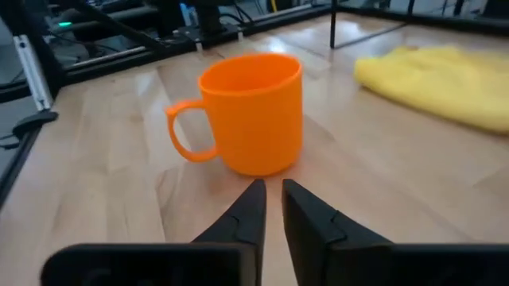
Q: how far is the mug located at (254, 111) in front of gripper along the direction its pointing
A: 90mm.
